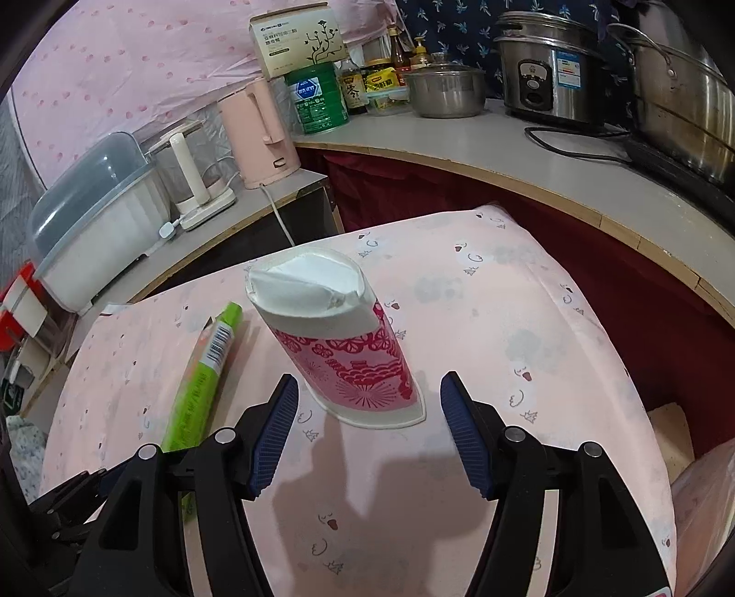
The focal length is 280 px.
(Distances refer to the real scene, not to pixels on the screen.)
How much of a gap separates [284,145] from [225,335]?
51.7 centimetres

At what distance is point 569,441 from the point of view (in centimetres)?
10.7

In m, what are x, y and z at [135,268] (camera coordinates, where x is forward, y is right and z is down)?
(0.465, -0.514, -0.089)

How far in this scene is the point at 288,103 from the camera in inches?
21.85

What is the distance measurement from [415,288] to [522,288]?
3.05 inches

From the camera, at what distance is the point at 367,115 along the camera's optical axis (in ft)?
2.12

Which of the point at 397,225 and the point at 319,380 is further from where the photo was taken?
the point at 397,225

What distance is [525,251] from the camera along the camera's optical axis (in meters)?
0.21

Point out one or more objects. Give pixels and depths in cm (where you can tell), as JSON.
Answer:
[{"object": "pink kettle", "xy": [262, 133], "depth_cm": 48.6}, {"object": "carton", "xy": [298, 41]}, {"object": "white covered bin", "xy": [92, 221]}, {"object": "rice cooker", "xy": [547, 69]}, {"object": "green tin", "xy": [317, 97], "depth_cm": 52.7}, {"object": "curved counter", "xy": [506, 152], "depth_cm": 29.7}]

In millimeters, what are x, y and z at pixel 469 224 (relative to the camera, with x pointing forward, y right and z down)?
(247, 93, -79)

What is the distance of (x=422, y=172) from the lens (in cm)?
37.8

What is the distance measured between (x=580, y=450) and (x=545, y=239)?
0.943 feet

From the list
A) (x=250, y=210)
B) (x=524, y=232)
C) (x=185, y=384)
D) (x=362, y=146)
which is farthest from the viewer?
(x=250, y=210)

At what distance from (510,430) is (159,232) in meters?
0.67

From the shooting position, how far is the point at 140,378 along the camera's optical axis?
20.9cm

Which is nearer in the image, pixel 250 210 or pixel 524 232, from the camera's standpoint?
pixel 524 232

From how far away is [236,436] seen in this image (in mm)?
72

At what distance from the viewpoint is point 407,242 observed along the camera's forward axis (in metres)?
0.24
